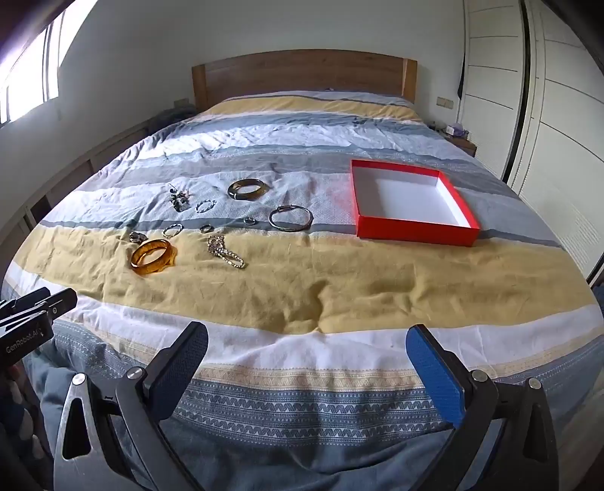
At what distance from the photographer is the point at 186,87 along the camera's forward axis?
1.46m

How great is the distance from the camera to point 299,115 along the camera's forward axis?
3.590ft

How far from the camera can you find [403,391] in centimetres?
16.4

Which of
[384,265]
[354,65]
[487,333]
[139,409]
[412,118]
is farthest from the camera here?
[354,65]

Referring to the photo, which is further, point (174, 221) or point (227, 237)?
point (174, 221)

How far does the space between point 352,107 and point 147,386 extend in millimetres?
1581

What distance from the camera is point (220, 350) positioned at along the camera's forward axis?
208 mm

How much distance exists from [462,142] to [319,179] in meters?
1.66

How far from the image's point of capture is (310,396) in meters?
0.17

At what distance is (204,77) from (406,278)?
216.2cm

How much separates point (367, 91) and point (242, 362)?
1965 mm

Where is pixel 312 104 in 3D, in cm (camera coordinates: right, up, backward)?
(3.2, 96.3, -124.5)

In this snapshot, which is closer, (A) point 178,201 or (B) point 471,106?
(A) point 178,201

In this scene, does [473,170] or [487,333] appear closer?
[487,333]

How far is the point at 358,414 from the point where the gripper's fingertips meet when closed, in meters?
0.10

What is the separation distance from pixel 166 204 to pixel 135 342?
1.050 feet

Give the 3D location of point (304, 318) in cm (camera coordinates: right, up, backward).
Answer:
(-0.4, -6.6, -24.3)

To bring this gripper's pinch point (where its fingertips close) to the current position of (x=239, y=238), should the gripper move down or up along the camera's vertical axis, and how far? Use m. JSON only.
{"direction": "up", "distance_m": 0.065}

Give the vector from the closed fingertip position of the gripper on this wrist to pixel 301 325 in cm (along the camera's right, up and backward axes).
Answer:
(-0.8, -3.5, -11.1)

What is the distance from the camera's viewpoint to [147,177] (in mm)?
561

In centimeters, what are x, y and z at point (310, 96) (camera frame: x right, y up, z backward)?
(1.7, 108.0, -129.1)

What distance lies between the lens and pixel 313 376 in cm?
18.2

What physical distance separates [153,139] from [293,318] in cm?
127.3

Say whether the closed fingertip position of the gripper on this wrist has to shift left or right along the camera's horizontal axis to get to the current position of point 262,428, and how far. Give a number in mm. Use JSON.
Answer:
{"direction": "left", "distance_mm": 38}

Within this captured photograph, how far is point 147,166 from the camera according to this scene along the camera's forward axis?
2.108 feet

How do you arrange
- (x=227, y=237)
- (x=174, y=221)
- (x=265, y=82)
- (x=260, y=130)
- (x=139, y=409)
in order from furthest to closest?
(x=265, y=82)
(x=260, y=130)
(x=174, y=221)
(x=227, y=237)
(x=139, y=409)

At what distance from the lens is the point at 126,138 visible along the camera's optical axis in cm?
128.2
